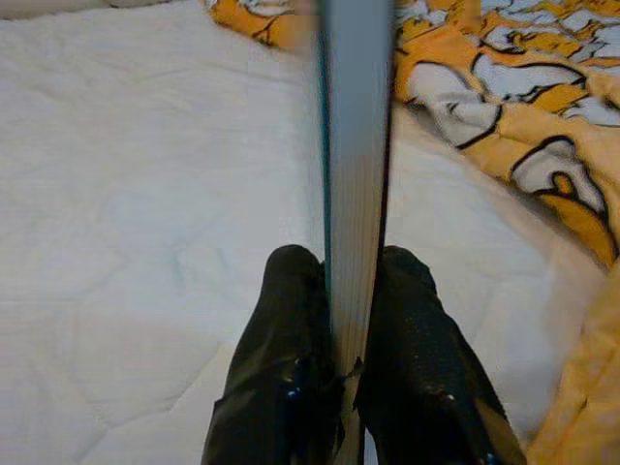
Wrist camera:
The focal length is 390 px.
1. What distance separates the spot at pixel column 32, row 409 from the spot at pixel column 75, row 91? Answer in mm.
Best guess: 515 millimetres.
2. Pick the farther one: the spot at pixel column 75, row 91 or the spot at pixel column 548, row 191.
the spot at pixel column 75, row 91
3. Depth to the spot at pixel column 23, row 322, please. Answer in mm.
Around 282 millimetres.
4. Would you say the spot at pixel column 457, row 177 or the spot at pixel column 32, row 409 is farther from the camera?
The spot at pixel column 457, row 177 is more distant.
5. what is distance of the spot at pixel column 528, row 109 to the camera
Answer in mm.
The depth is 376 millimetres.
